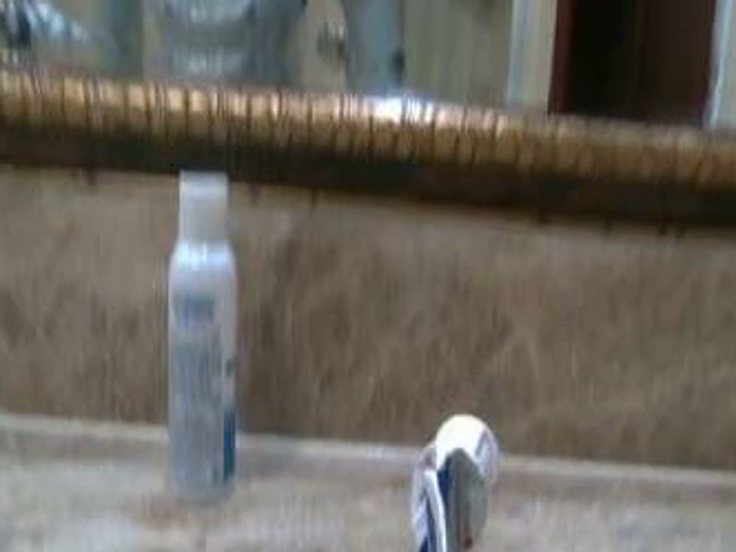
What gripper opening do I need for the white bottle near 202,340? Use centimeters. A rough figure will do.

4 centimeters

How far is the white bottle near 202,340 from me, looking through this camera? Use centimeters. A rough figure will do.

41 centimeters

